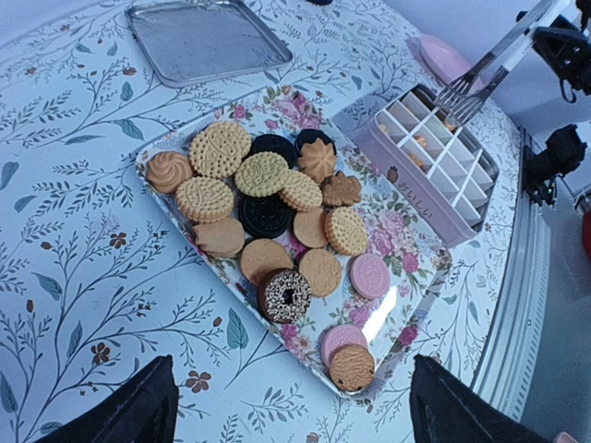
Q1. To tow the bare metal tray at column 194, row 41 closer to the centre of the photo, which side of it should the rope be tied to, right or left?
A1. Right

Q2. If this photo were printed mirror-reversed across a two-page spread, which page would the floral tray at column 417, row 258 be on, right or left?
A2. Left

